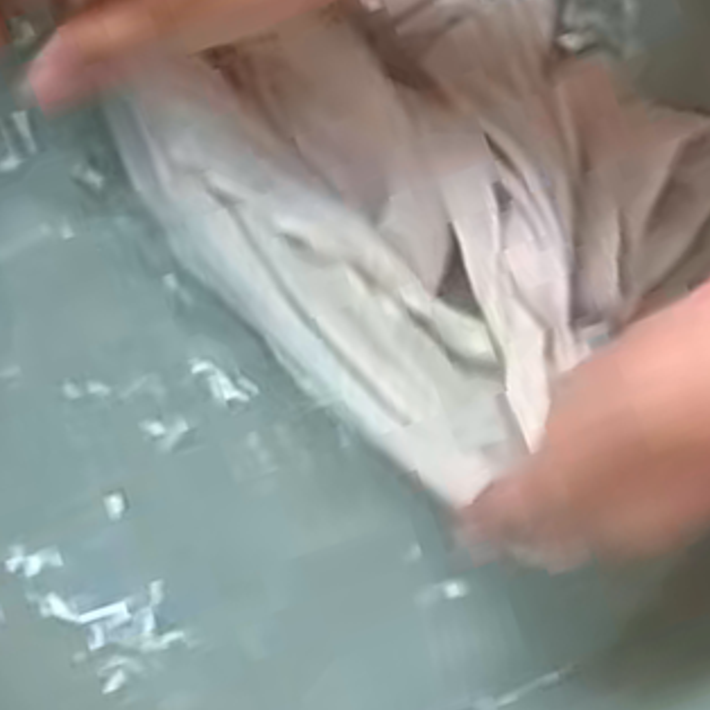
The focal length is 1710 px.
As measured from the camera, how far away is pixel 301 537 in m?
0.49

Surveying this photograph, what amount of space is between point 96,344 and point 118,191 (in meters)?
0.04

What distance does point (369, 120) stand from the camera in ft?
1.67

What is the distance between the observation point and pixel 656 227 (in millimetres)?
497

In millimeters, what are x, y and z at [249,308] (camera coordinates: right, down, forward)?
(-30, -13, 491)

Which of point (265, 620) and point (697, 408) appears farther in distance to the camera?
point (265, 620)

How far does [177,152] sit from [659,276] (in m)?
0.14

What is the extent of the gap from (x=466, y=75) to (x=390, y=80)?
2.4 centimetres

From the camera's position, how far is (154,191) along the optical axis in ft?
1.61

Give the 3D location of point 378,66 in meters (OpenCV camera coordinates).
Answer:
(0.007, -0.085, 0.503)

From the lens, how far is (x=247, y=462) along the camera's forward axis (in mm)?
489

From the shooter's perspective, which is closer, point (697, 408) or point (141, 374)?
point (697, 408)

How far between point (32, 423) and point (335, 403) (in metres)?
0.09

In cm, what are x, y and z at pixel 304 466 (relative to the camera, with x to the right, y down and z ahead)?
(-1.5, 3.2, 49.1)

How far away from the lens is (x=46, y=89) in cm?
47.5

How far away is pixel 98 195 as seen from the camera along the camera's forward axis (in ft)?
1.62

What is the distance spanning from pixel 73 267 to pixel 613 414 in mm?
194

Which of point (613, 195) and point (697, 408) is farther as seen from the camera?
point (613, 195)

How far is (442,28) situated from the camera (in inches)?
20.03

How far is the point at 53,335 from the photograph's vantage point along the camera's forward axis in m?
0.49

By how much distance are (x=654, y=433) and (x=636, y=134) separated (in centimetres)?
16.3
